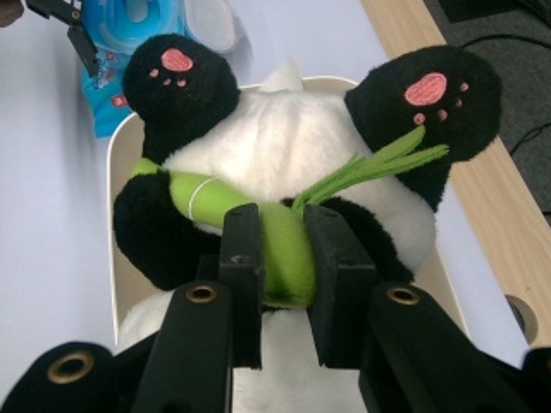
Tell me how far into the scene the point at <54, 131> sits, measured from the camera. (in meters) The depth is 0.390 meters.
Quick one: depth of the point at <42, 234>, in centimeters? That's 35.3 centimeters.
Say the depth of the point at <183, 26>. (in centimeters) 37.0 centimeters from the camera.
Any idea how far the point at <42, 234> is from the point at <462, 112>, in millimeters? That's roughly 373 millimeters.
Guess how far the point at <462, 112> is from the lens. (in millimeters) About 134 millimeters from the camera.
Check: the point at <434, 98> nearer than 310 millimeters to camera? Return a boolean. True
